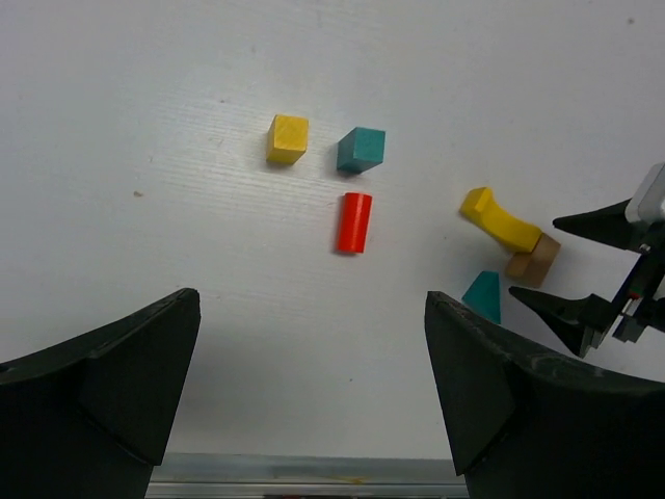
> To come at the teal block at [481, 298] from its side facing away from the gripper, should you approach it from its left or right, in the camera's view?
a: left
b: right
b
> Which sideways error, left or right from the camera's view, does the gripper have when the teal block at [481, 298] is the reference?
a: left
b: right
a
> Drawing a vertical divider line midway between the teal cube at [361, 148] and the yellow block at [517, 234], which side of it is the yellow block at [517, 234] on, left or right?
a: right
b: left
a
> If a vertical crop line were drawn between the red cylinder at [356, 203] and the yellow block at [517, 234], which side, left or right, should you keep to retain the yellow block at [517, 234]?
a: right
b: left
a
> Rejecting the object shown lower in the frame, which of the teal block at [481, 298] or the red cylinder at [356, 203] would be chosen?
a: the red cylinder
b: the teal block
a
